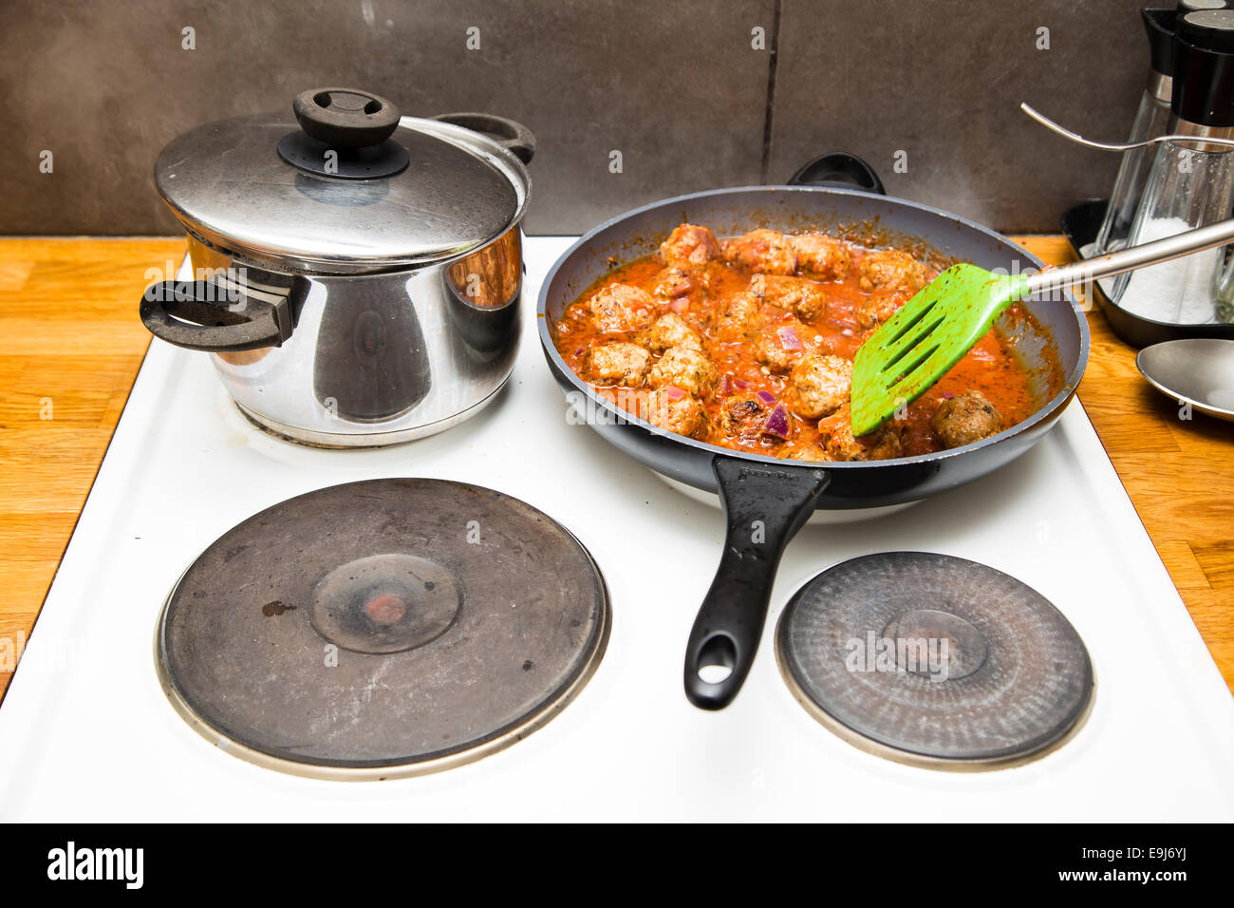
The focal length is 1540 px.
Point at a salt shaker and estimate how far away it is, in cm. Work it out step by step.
Position in the image: (1143, 131)
Endpoints: (1111, 250), (1172, 10)
Size in pixels = √((1172 - 1111)² + (250 - 10)²) = 248 px
Real size ≈ 14.4 cm
Distance = focal length · real size / size in pixels = 1540 · 14.4 / 248 = 89.4 cm
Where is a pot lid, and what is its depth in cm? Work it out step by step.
Position in the image: (340, 184)
Endpoints: (155, 180), (529, 188)
Size in pixels = √((529 - 155)² + (188 - 180)²) = 374 px
Real size ≈ 17.9 cm
Distance = focal length · real size / size in pixels = 1540 · 17.9 / 374 = 73.7 cm
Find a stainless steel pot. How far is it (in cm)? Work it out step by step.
Position in the image: (348, 266)
Endpoints: (189, 247), (518, 280)
Size in pixels = √((518 - 189)² + (280 - 247)²) = 331 px
Real size ≈ 16.0 cm
Distance = focal length · real size / size in pixels = 1540 · 16.0 / 331 = 74.4 cm
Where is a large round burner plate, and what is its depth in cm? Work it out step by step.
Position in the image: (383, 628)
Endpoints: (160, 657), (605, 602)
Size in pixels = √((605 - 160)² + (657 - 602)²) = 448 px
Real size ≈ 20.1 cm
Distance = focal length · real size / size in pixels = 1540 · 20.1 / 448 = 69.1 cm
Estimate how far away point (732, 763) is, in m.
0.655
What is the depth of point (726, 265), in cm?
92.7
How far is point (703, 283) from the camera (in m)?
0.903
